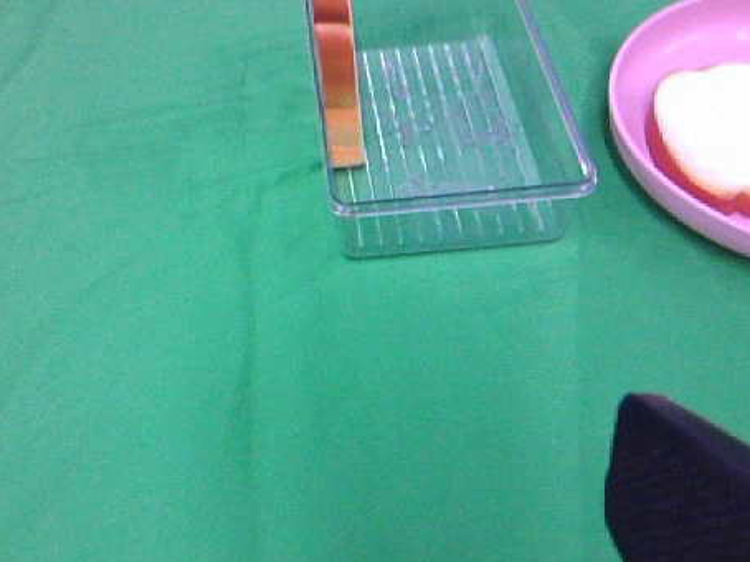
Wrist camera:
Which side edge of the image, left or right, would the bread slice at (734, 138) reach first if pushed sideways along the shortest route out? right
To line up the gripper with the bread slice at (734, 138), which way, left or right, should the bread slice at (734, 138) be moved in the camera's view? left
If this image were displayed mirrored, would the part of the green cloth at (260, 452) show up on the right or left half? right
